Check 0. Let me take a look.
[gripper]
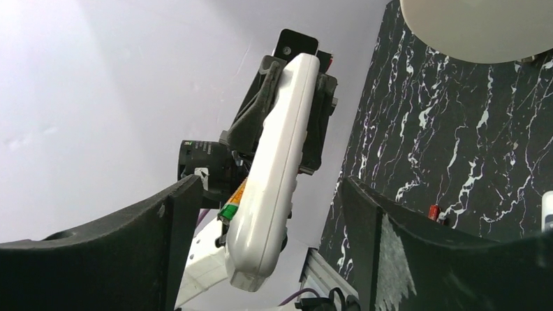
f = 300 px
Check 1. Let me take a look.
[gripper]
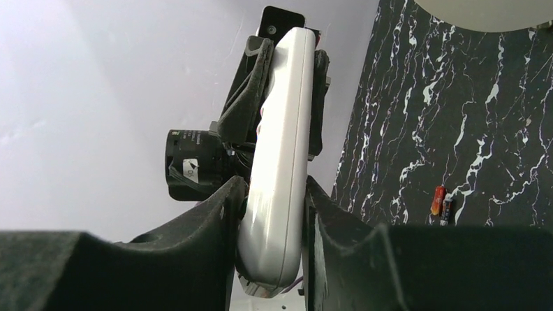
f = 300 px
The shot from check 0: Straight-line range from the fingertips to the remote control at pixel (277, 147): 0.02m.
